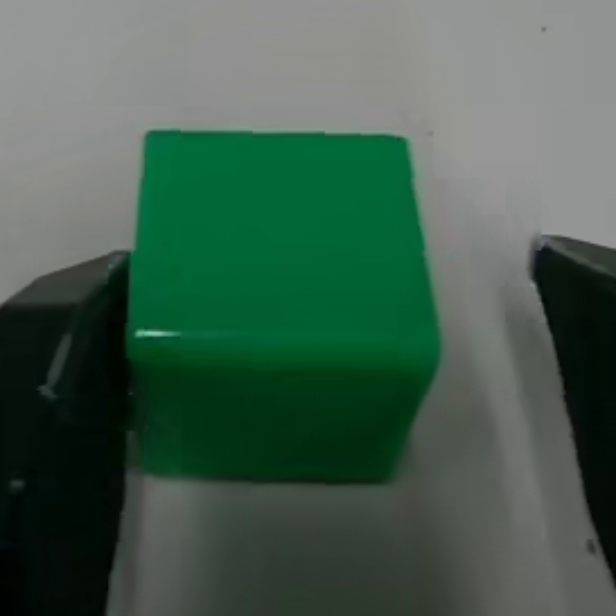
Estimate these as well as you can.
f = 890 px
For my lab report, what is the width of the dark green block? Tell me briefly.
Answer: The dark green block is approximately 2.9 centimeters in width.
